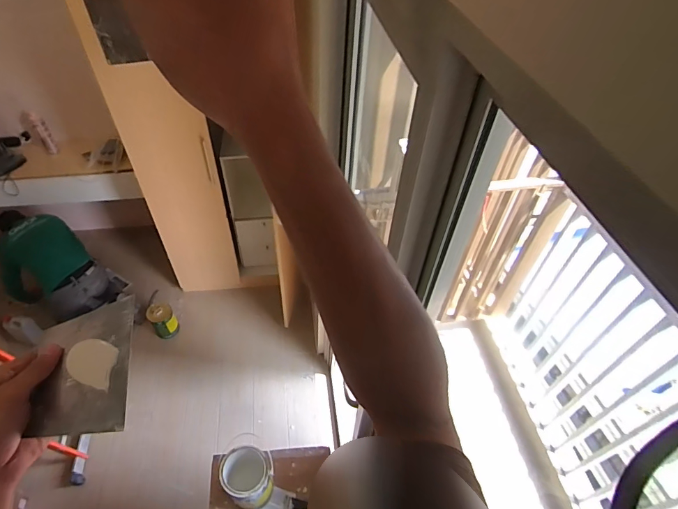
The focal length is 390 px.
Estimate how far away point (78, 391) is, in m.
0.367
